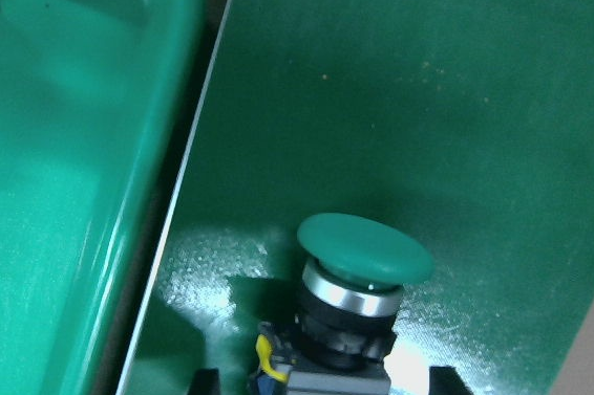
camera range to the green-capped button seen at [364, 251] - 13.1 cm
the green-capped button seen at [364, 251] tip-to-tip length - 3.9 cm
